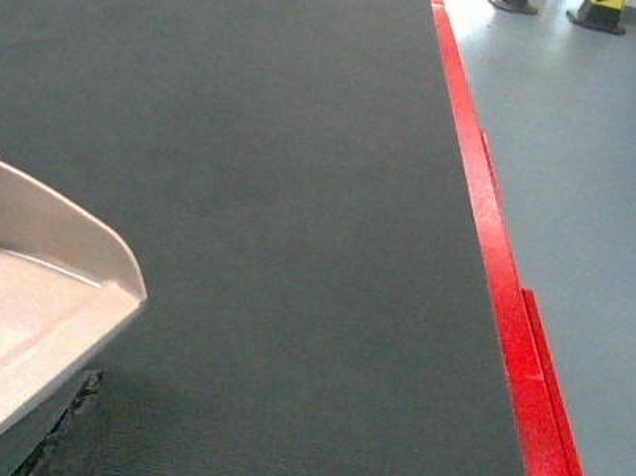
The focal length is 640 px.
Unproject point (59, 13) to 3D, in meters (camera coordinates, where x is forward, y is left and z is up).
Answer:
(0.799, 0.335, 0.291)

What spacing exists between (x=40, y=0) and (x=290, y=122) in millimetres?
411

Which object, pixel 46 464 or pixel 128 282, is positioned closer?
pixel 46 464

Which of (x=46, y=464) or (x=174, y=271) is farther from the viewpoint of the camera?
(x=174, y=271)

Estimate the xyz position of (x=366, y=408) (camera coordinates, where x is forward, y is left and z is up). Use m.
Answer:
(0.401, -0.030, -0.107)

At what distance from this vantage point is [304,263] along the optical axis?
0.50 metres

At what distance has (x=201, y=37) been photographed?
82.0 cm

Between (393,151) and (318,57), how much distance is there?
229mm

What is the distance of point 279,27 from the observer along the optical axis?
0.89 meters

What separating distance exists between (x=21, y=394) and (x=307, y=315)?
0.734 ft

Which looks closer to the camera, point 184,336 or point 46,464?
point 46,464

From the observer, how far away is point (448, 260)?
0.54 m

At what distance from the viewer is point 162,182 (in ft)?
1.83

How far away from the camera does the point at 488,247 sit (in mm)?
570

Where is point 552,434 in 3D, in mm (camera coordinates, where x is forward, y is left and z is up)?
(417, -152, -127)

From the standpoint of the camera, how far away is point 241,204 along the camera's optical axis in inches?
21.70

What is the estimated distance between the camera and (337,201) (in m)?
0.58

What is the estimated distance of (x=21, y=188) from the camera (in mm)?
326

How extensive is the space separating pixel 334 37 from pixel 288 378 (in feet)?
2.04

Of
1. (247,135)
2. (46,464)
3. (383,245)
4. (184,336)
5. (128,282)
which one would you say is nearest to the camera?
(46,464)

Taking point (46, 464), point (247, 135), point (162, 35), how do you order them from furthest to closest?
point (162, 35) > point (247, 135) > point (46, 464)

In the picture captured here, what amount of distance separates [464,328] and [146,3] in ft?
2.18

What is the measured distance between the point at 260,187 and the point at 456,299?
202 mm
